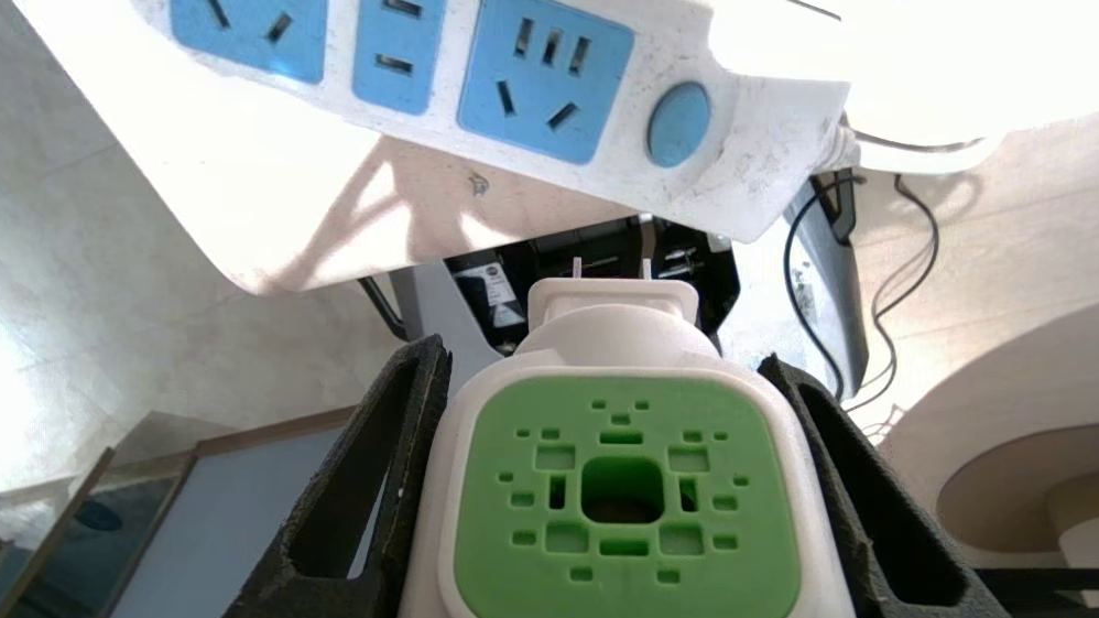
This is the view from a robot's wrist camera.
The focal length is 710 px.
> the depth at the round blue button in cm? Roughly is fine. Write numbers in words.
Eighteen centimetres.
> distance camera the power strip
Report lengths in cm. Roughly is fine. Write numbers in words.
Seventeen centimetres.
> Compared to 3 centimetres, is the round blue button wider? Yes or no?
No.
